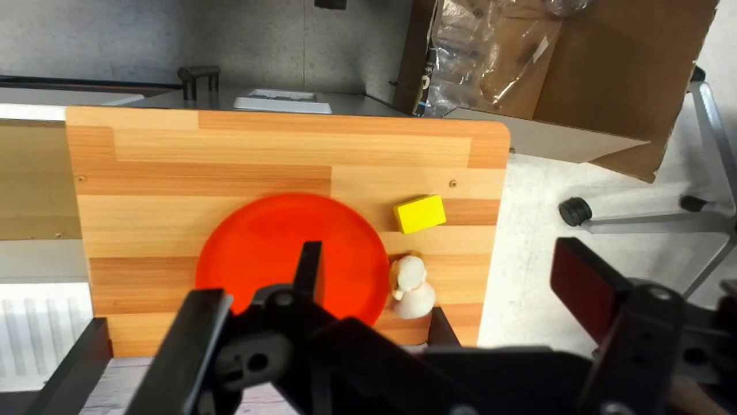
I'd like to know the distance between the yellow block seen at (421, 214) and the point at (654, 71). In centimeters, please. 55.1cm
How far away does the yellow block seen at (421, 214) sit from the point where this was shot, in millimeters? 408mm
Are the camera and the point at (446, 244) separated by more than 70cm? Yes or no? no
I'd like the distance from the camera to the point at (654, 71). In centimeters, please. 68.8cm
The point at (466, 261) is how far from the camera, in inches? 17.7in
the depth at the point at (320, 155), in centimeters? 39.5cm
